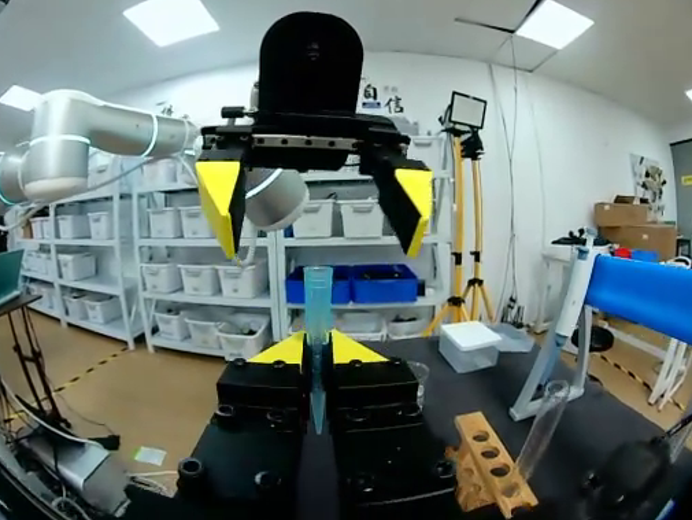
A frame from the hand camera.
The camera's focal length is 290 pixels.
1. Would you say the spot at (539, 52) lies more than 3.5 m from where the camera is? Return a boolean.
false
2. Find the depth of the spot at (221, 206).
0.11 m, roughly.
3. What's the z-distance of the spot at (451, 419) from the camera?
Somewhere near 0.40 m.
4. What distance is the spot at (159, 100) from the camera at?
Close to 2.18 m.
